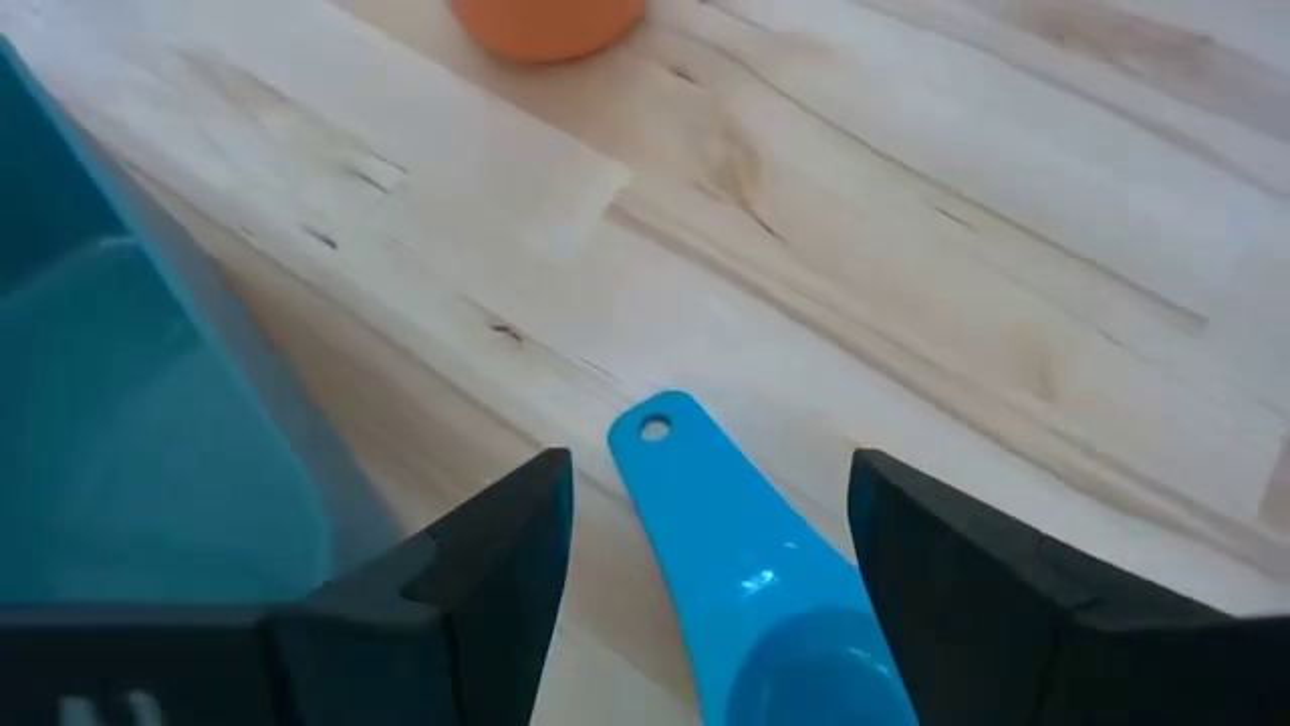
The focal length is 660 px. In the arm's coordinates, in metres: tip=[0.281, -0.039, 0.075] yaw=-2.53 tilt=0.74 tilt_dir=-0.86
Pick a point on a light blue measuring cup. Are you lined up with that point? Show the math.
Light blue measuring cup: at (750, 575)
Where the gripper would land if lowered straight down: (714, 535)
Gap right in the image: about 0.009 m
Gap up in the image: about -0.010 m
Image right, in the arm's axes = (cos(yaw), sin(yaw)) = (cos(-2.53), sin(-2.53)) = (-0.819, -0.574)
Image up, in the arm's axes = (-sin(yaw), cos(yaw)) = (0.574, -0.819)
Move = gap right * image right + gap up * image up = 0.009 * (-0.819, -0.574) + (-0.010) * (0.574, -0.819) = (-0.013, 0.003) m
Goal = tip + move = (0.281, -0.039) + (-0.013, 0.003) = (0.268, -0.036) m
Length of the move = sqrt((-0.013)^2 + 0.003^2) = 0.013 m
Lined up (within 0.02 m)? 0.013 < 0.02, so yes
